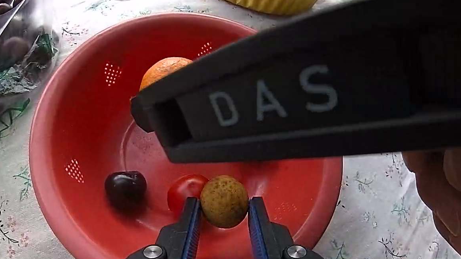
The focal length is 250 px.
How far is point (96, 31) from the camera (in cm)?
21.8
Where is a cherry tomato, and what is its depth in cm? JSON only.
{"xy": [190, 185], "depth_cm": 15.1}
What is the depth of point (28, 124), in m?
0.162
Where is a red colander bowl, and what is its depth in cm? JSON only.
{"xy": [86, 136], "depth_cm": 15.0}
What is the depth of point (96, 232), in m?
0.107
